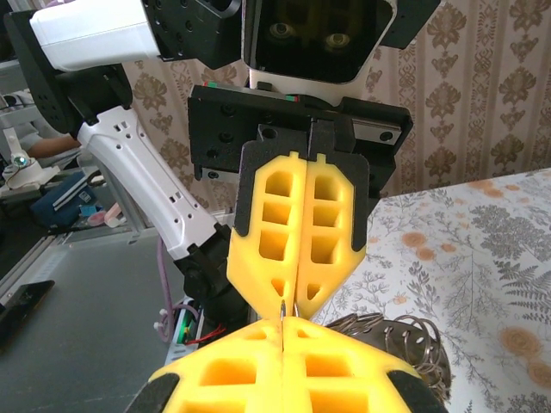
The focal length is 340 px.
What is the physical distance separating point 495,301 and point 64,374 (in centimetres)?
61.5

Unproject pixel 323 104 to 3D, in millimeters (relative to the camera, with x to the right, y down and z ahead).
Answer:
(21, -47, 156)

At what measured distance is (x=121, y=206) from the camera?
2.474 feet

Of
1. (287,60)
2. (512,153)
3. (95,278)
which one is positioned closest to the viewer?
(287,60)

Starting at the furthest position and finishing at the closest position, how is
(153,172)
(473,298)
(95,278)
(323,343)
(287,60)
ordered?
(95,278), (473,298), (153,172), (287,60), (323,343)

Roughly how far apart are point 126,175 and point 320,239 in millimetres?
345

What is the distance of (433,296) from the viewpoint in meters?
0.468

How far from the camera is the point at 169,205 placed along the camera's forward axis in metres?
0.414

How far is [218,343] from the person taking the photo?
0.075 metres

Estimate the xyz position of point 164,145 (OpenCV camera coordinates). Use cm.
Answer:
(-23.9, -12.8, 70.9)

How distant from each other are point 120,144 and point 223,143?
0.958ft

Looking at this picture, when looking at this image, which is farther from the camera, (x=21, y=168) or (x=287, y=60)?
(x=21, y=168)

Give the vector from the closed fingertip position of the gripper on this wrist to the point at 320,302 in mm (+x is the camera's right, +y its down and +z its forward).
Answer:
(14, -2, 25)

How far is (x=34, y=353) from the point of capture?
0.533 meters

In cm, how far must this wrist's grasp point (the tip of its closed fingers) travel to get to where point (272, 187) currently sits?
5.8

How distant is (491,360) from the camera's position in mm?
379

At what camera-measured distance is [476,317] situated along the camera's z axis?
16.84 inches

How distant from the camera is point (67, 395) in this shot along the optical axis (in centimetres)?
45.6

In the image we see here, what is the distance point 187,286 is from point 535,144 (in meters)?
0.770

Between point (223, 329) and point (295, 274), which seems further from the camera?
point (223, 329)

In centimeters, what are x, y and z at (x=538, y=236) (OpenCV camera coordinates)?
(40.8, 4.7, 52.0)

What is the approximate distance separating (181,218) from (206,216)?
35 mm

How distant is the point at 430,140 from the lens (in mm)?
713

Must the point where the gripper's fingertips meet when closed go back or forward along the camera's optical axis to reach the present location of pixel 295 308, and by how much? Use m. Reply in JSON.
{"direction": "forward", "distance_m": 0.022}

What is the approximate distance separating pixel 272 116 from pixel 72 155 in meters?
1.380

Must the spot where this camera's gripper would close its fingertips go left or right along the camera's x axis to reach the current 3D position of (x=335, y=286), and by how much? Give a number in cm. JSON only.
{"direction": "right", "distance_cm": 1.9}

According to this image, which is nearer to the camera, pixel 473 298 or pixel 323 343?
pixel 323 343
